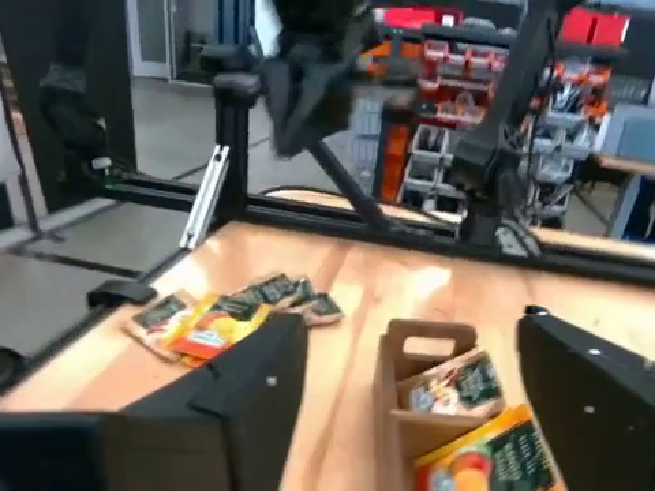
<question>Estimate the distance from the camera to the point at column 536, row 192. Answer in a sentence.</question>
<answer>Relative to the camera, the point at column 536, row 192 sits at a depth of 6.6 feet.</answer>
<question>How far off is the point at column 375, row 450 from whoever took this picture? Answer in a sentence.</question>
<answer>Looking through the camera, the point at column 375, row 450 is about 1.0 feet away.</answer>
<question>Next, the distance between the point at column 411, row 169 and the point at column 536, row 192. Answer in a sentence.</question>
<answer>The actual distance between the point at column 411, row 169 and the point at column 536, row 192 is close to 2.0 feet.</answer>
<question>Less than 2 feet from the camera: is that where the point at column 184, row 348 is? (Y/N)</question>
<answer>Y</answer>
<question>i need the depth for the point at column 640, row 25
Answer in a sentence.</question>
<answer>The estimated depth of the point at column 640, row 25 from the camera is 9.5 feet.</answer>
